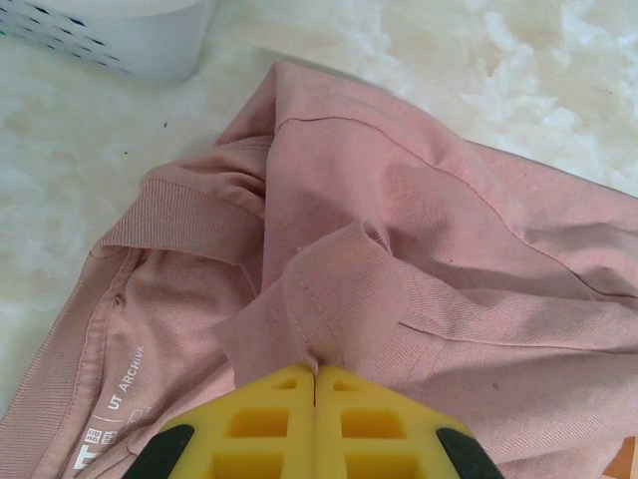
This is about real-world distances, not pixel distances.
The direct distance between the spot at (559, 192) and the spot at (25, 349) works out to 262 millimetres.
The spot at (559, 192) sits 207 millimetres from the camera.
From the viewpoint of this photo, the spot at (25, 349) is 156 millimetres away.
